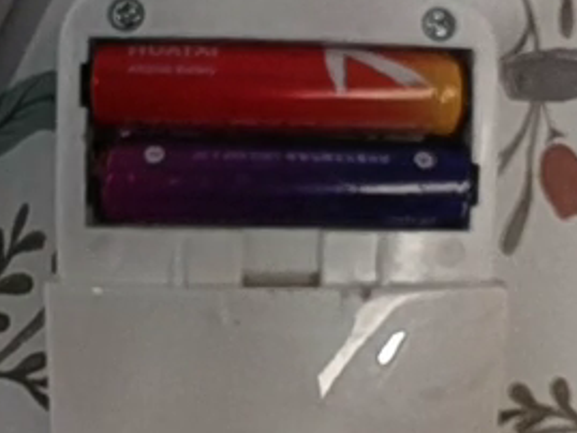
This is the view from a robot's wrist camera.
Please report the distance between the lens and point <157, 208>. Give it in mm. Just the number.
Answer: 80
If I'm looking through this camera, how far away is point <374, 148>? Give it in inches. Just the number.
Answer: 3.2
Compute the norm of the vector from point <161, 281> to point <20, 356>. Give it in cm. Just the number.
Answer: 3.8
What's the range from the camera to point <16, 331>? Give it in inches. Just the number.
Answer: 4.1
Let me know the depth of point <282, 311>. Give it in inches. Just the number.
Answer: 3.2
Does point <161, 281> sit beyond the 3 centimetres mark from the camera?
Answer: yes
